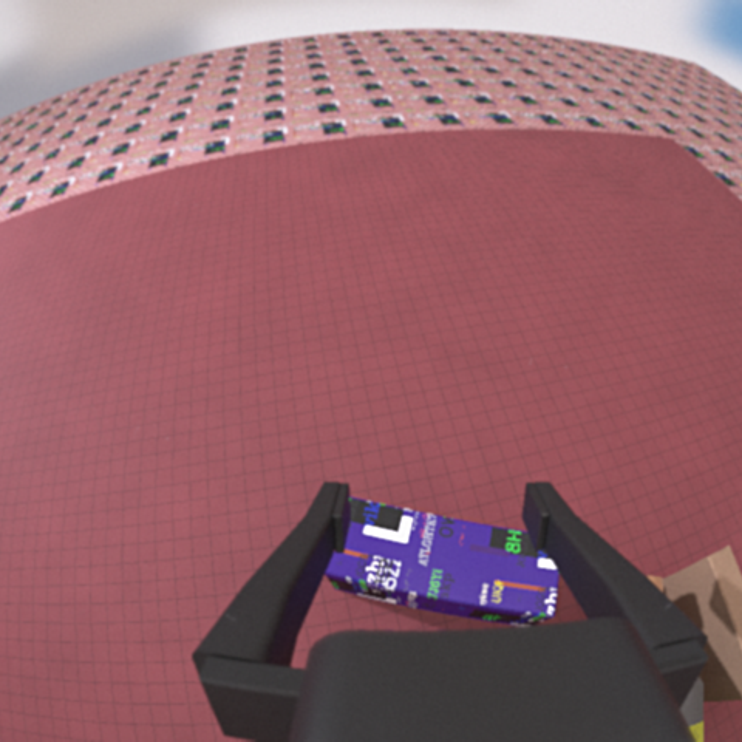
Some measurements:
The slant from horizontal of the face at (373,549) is 0 degrees.
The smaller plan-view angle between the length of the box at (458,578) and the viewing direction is 72 degrees.
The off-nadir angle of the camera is 37 degrees.
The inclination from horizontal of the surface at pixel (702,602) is 90 degrees.
